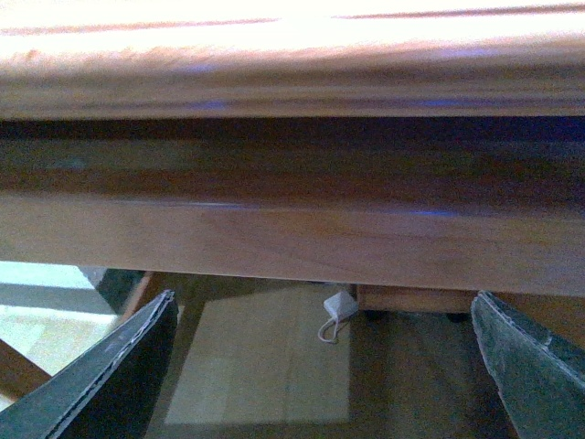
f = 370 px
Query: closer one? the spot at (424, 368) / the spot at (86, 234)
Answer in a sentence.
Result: It looks like the spot at (86, 234) is nearer.
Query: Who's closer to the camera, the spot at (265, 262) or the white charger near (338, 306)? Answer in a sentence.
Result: The spot at (265, 262) is closest.
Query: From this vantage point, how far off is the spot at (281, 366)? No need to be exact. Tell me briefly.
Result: Somewhere near 80cm.
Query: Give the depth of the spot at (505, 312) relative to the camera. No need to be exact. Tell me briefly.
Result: About 9cm from the camera.
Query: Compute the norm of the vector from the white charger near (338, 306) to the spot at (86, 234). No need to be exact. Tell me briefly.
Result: 75cm or so.
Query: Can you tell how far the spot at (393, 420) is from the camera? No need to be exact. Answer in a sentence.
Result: I'd estimate 70cm.
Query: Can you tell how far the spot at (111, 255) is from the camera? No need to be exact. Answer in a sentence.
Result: The depth is 15cm.
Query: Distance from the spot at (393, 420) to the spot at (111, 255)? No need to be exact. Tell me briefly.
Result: Estimated: 72cm.
